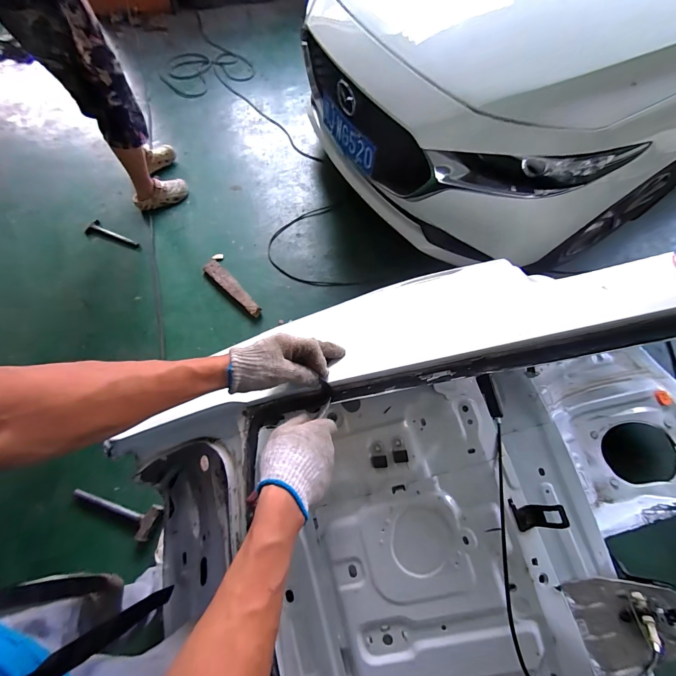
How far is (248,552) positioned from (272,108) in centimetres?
274.6

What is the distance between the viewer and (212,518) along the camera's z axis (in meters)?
0.907

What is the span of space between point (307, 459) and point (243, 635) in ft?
0.507

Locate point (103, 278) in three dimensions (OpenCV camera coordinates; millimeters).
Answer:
(-1185, -299, 1603)

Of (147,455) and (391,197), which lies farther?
(391,197)

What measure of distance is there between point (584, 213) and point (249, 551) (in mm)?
1523

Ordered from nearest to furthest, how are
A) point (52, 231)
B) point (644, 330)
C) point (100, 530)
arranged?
point (644, 330), point (100, 530), point (52, 231)

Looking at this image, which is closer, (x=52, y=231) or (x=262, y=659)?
(x=262, y=659)

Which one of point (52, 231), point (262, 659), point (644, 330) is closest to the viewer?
point (262, 659)

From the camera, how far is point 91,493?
112.4 cm

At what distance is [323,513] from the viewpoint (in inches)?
18.97

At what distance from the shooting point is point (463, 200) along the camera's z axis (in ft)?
3.787

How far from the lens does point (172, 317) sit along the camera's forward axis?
1.463 m

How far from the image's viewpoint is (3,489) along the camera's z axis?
109.7 centimetres

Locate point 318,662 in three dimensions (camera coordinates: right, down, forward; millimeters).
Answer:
(-29, 473, 462)

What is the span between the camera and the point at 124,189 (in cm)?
182.8

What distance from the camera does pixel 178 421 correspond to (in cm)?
57.2

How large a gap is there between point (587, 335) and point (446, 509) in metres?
0.302

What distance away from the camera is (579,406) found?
1.175m

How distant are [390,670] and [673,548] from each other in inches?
60.50

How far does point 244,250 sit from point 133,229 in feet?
2.076

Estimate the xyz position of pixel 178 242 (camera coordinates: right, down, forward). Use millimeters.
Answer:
(-840, -503, 1671)

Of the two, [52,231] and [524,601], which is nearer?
[524,601]
